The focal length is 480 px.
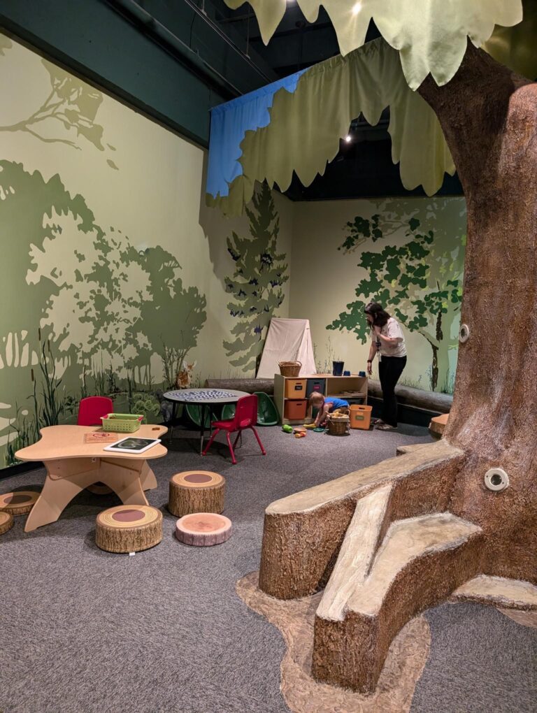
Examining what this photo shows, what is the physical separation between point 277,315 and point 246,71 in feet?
11.3

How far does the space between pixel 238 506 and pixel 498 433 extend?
6.00 feet

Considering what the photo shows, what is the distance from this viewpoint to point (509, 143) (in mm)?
2502

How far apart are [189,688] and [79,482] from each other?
5.75 feet

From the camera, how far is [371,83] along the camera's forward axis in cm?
412

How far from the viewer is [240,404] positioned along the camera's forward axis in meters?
4.37

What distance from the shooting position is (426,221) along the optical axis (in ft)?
22.9

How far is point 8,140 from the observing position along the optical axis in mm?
3725

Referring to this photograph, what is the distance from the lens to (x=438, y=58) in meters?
2.16

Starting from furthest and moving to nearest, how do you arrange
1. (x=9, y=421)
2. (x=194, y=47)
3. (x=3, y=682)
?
(x=194, y=47) → (x=9, y=421) → (x=3, y=682)

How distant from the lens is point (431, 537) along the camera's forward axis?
91.8 inches

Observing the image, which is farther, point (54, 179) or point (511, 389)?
point (54, 179)

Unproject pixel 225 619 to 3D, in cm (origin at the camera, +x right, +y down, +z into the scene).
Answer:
(-19, 118, 217)

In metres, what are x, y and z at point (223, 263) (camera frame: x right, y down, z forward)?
(-0.61, -1.25, 6.55)

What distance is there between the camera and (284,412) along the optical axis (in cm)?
620

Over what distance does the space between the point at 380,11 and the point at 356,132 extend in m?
5.08

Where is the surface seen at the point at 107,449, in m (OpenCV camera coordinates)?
(-0.97, 0.56, 2.93)

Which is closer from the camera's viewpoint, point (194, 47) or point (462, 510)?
point (462, 510)

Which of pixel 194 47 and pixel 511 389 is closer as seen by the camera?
pixel 511 389

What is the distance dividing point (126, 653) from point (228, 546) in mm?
998

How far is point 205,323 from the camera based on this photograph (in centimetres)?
628

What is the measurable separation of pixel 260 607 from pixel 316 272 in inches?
244

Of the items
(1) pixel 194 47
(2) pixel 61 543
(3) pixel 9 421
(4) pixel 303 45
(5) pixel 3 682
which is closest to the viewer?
(5) pixel 3 682
